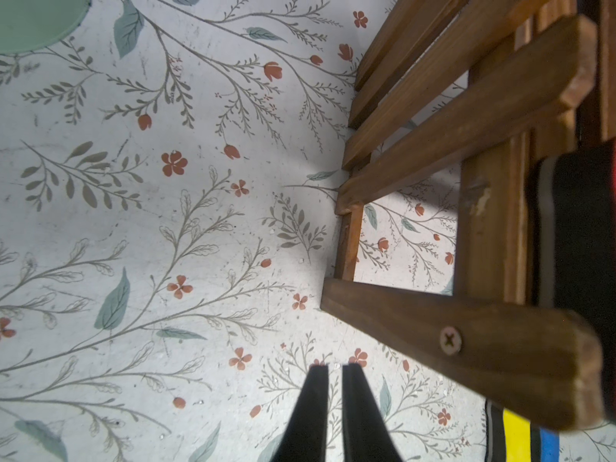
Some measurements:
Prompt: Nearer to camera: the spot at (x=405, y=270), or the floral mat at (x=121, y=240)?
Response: the floral mat at (x=121, y=240)

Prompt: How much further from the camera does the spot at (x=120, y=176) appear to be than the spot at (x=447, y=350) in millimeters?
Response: 103 mm

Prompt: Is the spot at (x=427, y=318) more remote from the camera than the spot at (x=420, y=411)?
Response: no

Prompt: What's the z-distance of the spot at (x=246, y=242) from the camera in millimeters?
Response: 196 mm

